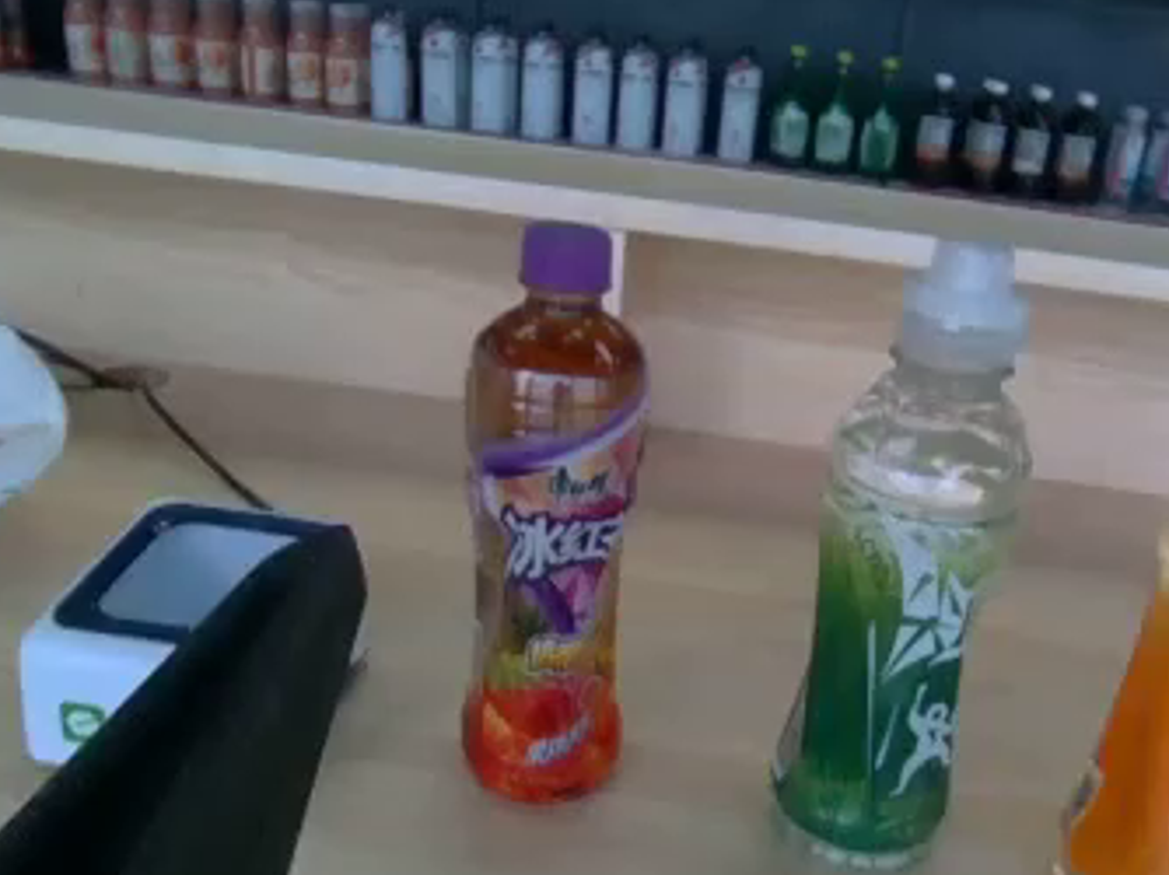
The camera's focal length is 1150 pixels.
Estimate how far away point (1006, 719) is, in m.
0.551
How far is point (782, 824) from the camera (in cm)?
47.1
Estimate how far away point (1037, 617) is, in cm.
63.4
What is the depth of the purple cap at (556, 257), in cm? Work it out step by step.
Actual size ≈ 2.5 cm
Opposite edges: (523, 257), (610, 257)
Size in pixels = 610 − 523 = 87 px
Depth = focal length × actual size / size in pixels = 1150 × 2.5 / 87 = 33.0 cm
